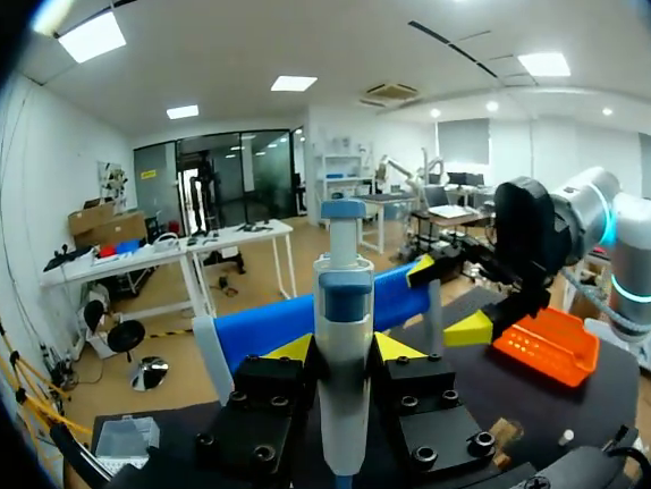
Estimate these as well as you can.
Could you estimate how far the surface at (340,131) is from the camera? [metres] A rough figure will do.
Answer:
4.65
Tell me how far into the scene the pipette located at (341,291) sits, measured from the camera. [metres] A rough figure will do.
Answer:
0.09
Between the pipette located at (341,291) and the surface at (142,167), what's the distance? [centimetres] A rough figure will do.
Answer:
620
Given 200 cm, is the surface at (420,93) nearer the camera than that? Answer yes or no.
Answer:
No
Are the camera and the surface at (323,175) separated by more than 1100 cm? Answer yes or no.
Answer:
No
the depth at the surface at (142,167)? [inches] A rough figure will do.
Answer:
165
